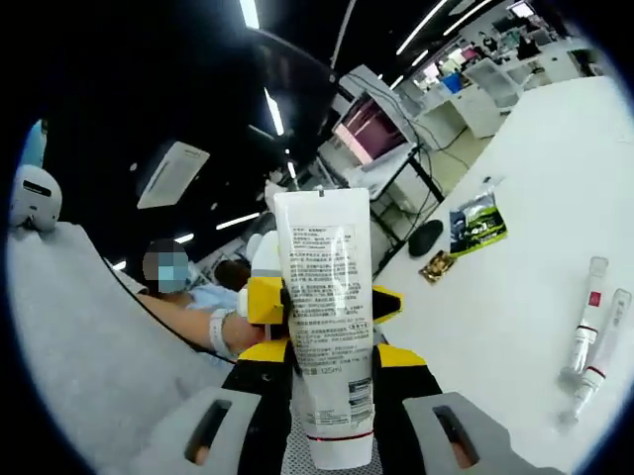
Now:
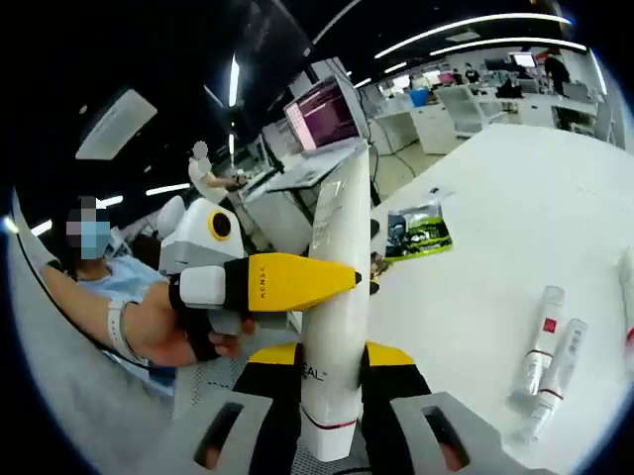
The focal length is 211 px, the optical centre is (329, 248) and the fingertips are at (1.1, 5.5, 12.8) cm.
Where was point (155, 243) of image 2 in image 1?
[240, 267]
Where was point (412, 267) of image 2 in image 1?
[472, 260]
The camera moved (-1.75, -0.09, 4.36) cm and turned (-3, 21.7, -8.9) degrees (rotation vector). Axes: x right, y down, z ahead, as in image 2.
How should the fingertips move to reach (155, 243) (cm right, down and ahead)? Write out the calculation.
In image 1: (240, 267)
Lens distortion: too large to triangulate
Depth: about 14.4 cm
Right of the camera: about -16.1 cm
Down from the camera: about -0.4 cm
Offset = (right, down, depth) - fingertips = (-16.1, -0.4, 14.4) - (1.1, 5.5, 12.8) = (-17.2, -5.9, 1.6) cm
Would the fingertips close on that exact spot? no
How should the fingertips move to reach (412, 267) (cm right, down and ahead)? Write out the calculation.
In image 1: (472, 260)
Lens distortion: too large to triangulate
Depth: about 29.7 cm
Right of the camera: about 12.4 cm
Down from the camera: about 2.9 cm
Offset = (right, down, depth) - fingertips = (12.4, 2.9, 29.7) - (1.1, 5.5, 12.8) = (11.3, -2.6, 16.9) cm
Would the fingertips close on that exact spot? no
